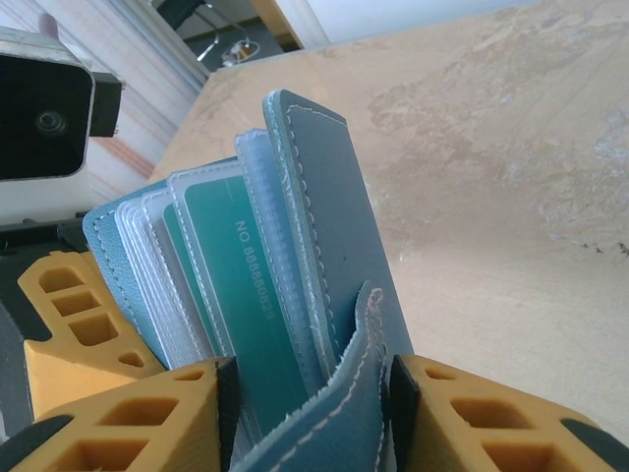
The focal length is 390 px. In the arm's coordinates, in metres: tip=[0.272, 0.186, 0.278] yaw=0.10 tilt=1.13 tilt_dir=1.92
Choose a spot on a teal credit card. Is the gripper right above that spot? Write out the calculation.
Teal credit card: at (247, 315)
Spot straight below the gripper: (315, 373)
Gap right in the picture ~ -0.014 m
Gap up in the picture ~ 0.012 m
Picture right, in the arm's axes = (cos(yaw), sin(yaw)) = (cos(0.10), sin(0.10)) = (0.995, 0.100)
Picture up, in the arm's axes = (-sin(yaw), cos(yaw)) = (-0.100, 0.995)
Move = gap right * picture right + gap up * picture up = -0.014 * (0.995, 0.100) + 0.012 * (-0.100, 0.995) = (-0.015, 0.011) m
New position = tip + move = (0.272, 0.186) + (-0.015, 0.011) = (0.257, 0.197) m
Distance to move = sqrt((-0.015)**2 + 0.011**2) = 0.019 m
Lined up (within 0.02 m)? 0.019 < 0.02, so yes
